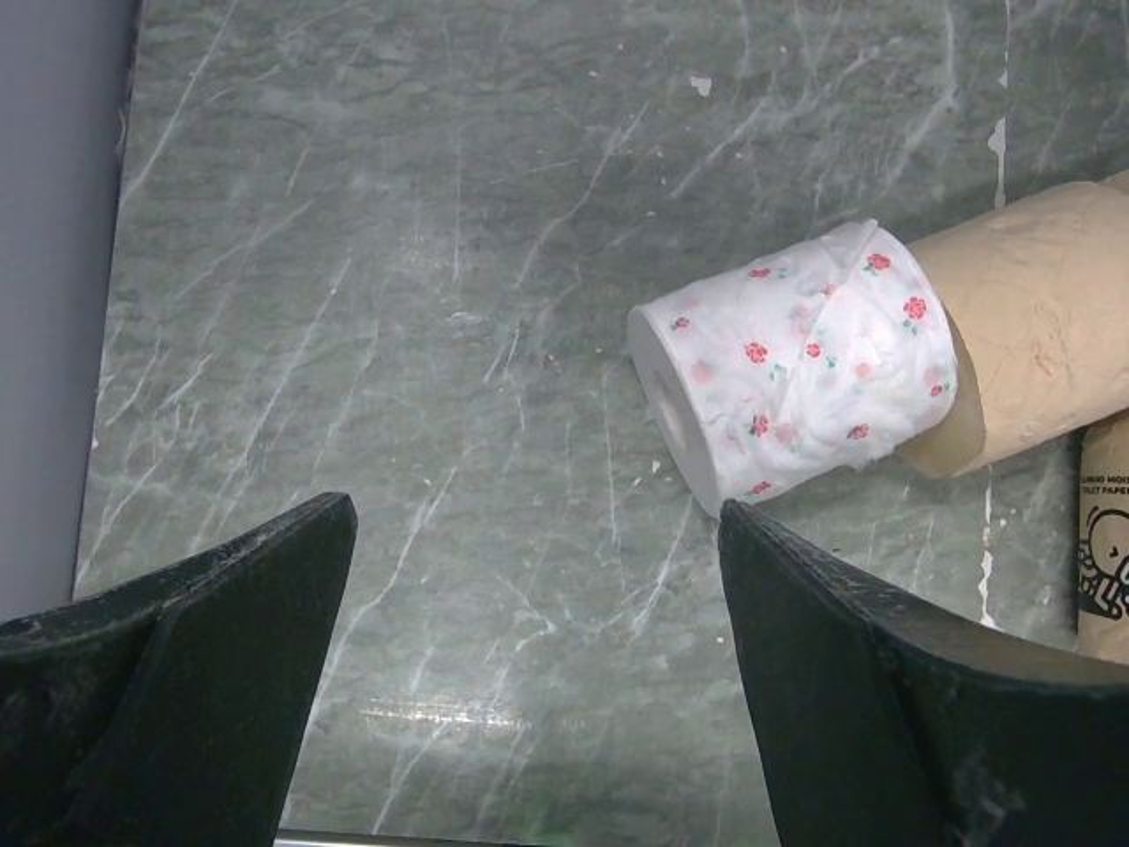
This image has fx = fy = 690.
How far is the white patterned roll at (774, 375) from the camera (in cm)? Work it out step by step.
True span ≈ 13.9 cm
Edge pixels: (657, 421), (943, 309)
Span in pixels = √((943 − 657)² + (421 − 309)²) = 307 px
Depth = focal length × true span ÷ span in pixels = 690 × 13.9 ÷ 307 = 31.2 cm
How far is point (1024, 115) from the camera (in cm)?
40.3
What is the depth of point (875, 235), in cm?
30.1
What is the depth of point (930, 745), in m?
0.066
